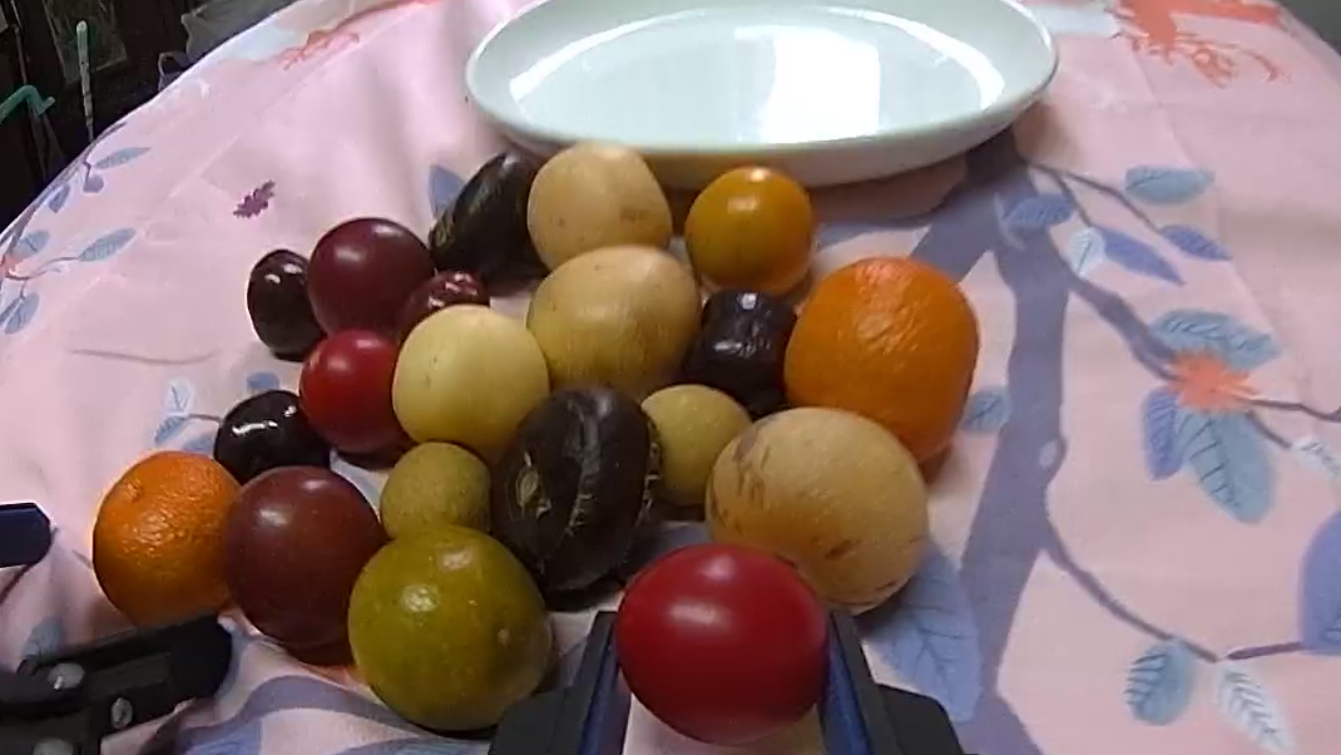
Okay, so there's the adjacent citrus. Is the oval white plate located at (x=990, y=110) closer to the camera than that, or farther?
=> farther
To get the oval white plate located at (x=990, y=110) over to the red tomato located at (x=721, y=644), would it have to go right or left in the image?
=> left
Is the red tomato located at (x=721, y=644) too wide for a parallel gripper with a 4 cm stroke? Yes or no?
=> no
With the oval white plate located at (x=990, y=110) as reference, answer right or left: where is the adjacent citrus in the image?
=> left
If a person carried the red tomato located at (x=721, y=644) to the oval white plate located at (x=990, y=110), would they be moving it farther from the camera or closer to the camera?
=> farther
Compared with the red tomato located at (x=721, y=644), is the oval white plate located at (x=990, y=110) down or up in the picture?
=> up
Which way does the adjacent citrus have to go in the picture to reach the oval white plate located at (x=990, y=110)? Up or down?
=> up
